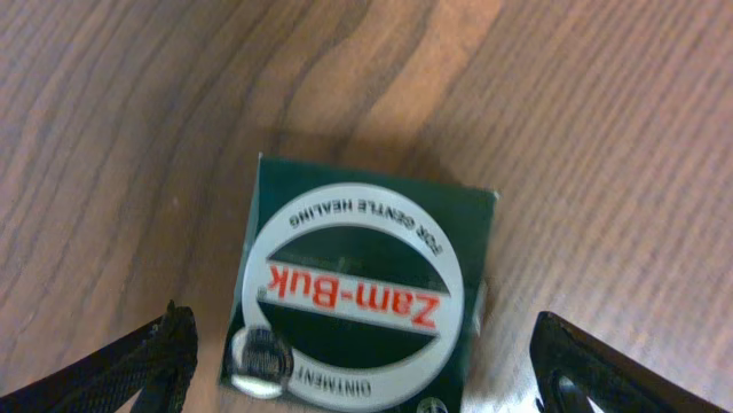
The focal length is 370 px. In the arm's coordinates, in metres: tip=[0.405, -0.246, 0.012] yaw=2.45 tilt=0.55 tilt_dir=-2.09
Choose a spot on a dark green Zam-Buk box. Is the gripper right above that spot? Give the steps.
Dark green Zam-Buk box: pixel (360, 291)
Where the gripper would land: (362, 341)
Offset right in the image ≈ 0.000 m
Offset up in the image ≈ 0.014 m
Image right, in the arm's axes = (cos(yaw), sin(yaw)) = (cos(2.45), sin(2.45)) = (-0.770, 0.638)
Image up, in the arm's axes = (-sin(yaw), cos(yaw)) = (-0.638, -0.770)
Move = offset right · image right + offset up · image up = 0.000 · (-0.770, 0.638) + 0.014 · (-0.638, -0.770) = (-0.009, -0.011) m
Target = tip + move = (0.405, -0.246) + (-0.009, -0.011) = (0.396, -0.257) m
Length of the move = √((-0.009)² + (-0.011)²) = 0.014 m
Lined up (within 0.02 m)? 0.014 < 0.02, so yes
